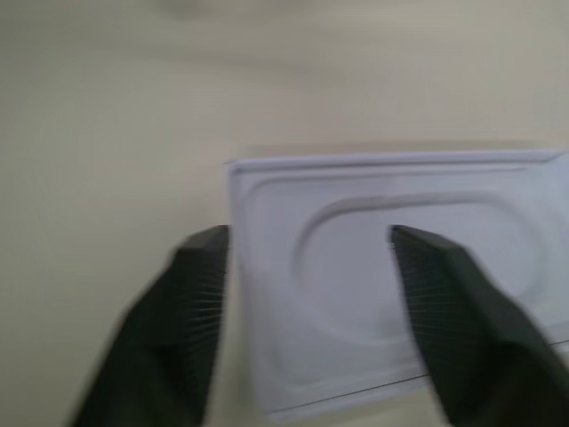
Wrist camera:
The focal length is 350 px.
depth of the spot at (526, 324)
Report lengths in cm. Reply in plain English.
It's roughly 6.1 centimetres from the lens.
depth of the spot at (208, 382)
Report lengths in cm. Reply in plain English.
It's roughly 7.5 centimetres from the lens.
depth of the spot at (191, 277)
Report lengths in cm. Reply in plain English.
It's roughly 7.0 centimetres from the lens.
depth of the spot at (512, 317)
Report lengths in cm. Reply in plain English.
It's roughly 6.2 centimetres from the lens.
